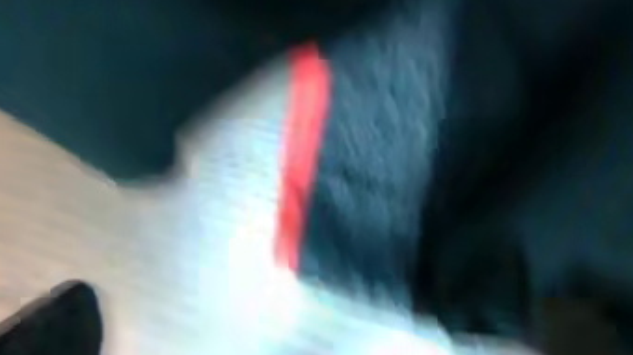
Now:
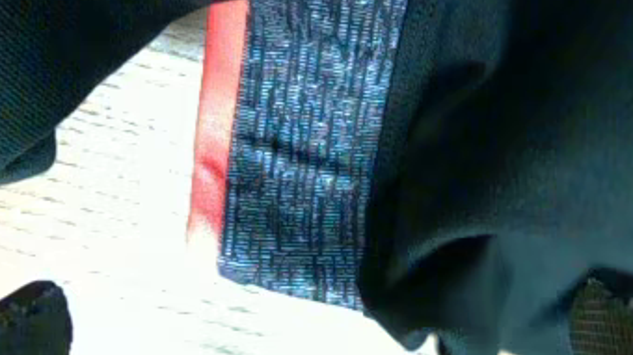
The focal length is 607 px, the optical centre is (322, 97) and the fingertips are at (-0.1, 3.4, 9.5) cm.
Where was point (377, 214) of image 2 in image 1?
[425, 231]
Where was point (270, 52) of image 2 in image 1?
[343, 101]
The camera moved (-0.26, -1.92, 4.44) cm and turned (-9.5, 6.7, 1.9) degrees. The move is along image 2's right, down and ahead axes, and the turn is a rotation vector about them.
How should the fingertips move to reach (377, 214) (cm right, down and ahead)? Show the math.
In image 1: (425, 231)
Lens distortion: small
Corrected for the turn = (425, 231) rotated by (9.5, -6.7, -1.9) degrees = (354, 125)
Disparity in y = 125 − 214 = -89 px
Pixels from centre = 125 − 97 = 28 px
Depth = (focal length × move down − pixels from centre × move ahead) / disparity = (607 × (-1.92) − 28 × 4.44) / (-89) = (-1165.44 − 124.32) / (-89) = -1289.76 / (-89) = 14.5 cm
Right of the camera = (x − centre x) × depth / focal length = (377 − 322) × 14.5 / 607 = 1.3 cm
Down from the camera = (y − centre y) × depth / focal length = (214 − 97) × 14.5 / 607 = 2.8 cm
Offset = (right, down, depth) − fingertips = (1.3, 2.8, 14.5) − (-0.1, 3.4, 9.5) = (1.4, -0.6, 5.0) cm
Between the fingers? no
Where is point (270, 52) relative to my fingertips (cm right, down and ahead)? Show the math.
In image 1: (343, 101)
Lens distortion: small
Corrected for the turn = (343, 101) rotated by (9.5, -6.7, -1.9) degrees = (270, 0)
Disparity in y = 0 − 52 = -52 px
Pixels from centre = 0 − 97 = -97 px
Depth = (focal length × move down − pixels from centre × move ahead) / disparity = (607 × (-1.92) − (-97) × 4.44) / (-52) = (-1165.44 − (-430.68)) / (-52) = -734.76 / (-52) = 14.1 cm
Right of the camera = (x − centre x) × depth / focal length = (270 − 322) × 14.1 / 607 = -1.2 cm
Down from the camera = (y − centre y) × depth / focal length = (52 − 97) × 14.1 / 607 = -1.0 cm
Offset = (right, down, depth) − fingertips = (-1.2, -1.0, 14.1) − (-0.1, 3.4, 9.5) = (-1.1, -4.4, 4.6) cm
Between the fingers? no
